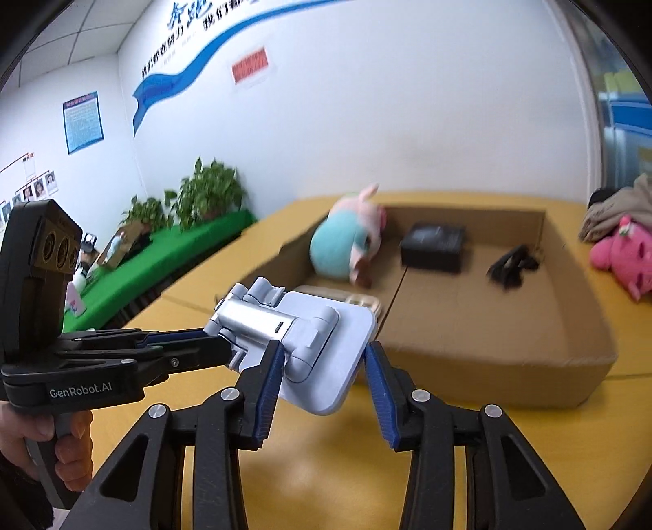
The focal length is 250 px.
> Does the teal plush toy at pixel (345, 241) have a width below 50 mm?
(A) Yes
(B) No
B
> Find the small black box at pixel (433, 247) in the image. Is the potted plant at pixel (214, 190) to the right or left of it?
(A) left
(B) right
A
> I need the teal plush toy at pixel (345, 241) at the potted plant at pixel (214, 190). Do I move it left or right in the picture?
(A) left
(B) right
A
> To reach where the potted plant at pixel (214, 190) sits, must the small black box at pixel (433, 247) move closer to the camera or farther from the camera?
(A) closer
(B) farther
B
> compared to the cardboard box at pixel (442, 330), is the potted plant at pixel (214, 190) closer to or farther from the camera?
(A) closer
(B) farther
B
